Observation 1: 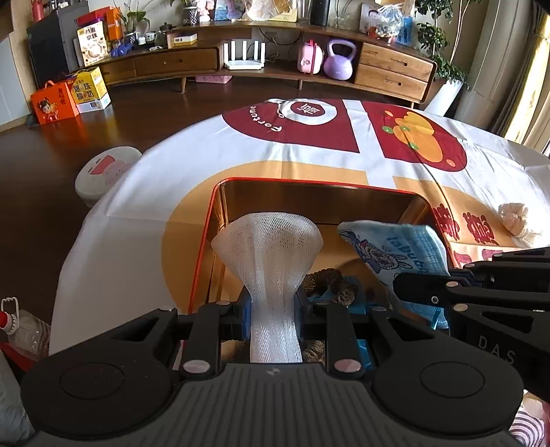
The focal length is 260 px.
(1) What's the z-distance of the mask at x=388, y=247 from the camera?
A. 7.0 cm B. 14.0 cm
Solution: B
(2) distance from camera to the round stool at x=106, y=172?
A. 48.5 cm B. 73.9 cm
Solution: B
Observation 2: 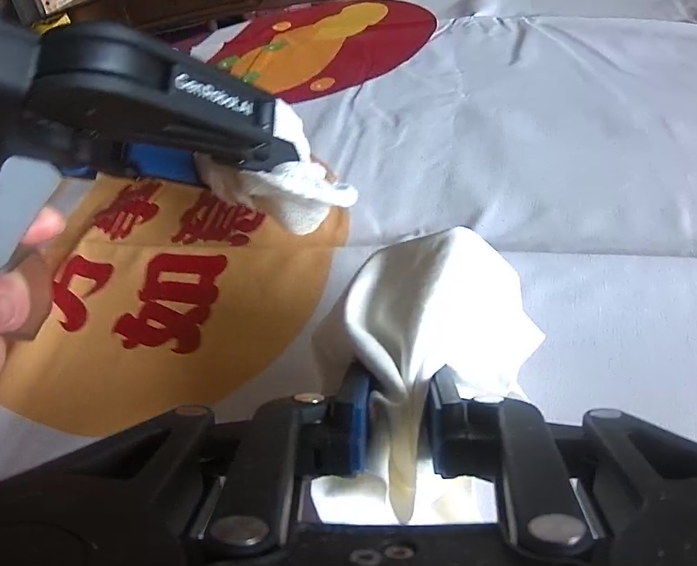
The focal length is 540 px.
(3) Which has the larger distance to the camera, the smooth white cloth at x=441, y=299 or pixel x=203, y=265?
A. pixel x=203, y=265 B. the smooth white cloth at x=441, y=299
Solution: A
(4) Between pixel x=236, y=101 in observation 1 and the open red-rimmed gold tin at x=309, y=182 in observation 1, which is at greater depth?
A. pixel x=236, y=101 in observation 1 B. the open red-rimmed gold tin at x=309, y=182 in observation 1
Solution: A
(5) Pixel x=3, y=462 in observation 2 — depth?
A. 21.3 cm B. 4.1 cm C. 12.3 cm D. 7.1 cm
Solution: A
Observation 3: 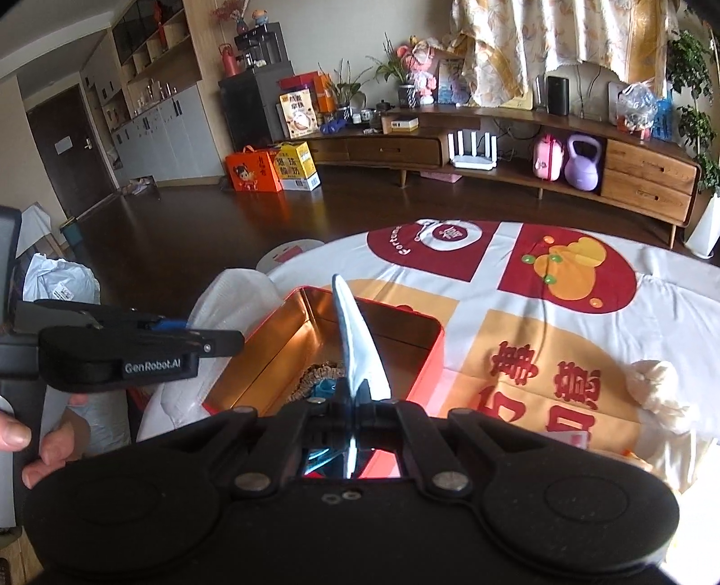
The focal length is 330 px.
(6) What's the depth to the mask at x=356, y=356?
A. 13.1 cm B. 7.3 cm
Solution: A
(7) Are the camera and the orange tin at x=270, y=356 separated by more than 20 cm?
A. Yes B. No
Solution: A
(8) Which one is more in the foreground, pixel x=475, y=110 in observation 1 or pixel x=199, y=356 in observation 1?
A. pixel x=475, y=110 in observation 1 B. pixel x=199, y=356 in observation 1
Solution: B
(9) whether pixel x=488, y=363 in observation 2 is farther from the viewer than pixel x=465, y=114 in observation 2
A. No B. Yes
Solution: A
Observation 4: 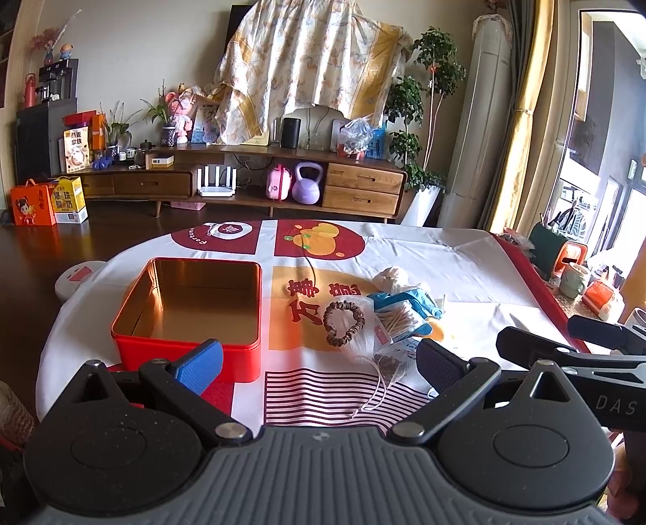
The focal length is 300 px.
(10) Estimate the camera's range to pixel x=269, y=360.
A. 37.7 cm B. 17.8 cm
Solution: A
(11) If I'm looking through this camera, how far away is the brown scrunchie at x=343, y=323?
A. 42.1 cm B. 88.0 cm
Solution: A
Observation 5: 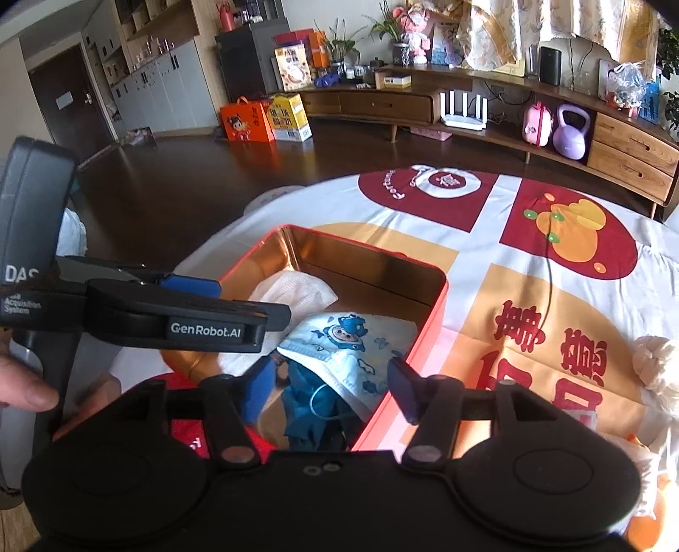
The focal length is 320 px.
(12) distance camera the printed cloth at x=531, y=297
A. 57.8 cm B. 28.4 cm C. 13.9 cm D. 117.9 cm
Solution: B
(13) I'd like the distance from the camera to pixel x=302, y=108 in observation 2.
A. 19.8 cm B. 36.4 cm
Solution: B
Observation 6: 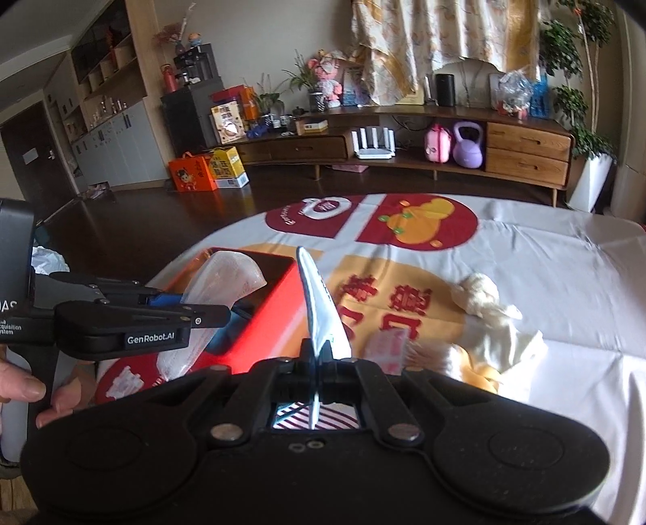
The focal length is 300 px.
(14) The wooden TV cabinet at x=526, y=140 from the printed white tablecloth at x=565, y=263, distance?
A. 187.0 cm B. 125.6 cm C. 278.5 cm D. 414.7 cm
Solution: B
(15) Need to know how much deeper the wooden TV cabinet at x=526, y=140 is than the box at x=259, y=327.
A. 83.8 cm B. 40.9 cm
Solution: A
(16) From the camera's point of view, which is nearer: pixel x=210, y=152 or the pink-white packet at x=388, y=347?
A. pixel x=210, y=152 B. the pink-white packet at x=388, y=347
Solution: B
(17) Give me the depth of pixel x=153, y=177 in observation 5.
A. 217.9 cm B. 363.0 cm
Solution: A
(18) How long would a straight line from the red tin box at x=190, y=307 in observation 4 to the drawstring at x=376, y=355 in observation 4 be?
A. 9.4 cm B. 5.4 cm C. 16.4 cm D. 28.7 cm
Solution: D
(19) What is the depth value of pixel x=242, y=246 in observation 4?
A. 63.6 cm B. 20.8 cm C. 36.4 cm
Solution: A
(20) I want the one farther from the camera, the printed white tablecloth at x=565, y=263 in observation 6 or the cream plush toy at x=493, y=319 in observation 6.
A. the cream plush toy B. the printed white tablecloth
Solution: B
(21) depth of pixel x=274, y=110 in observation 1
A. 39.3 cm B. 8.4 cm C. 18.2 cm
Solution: A
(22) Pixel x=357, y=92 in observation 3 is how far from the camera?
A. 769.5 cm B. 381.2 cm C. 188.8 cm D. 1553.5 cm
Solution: C
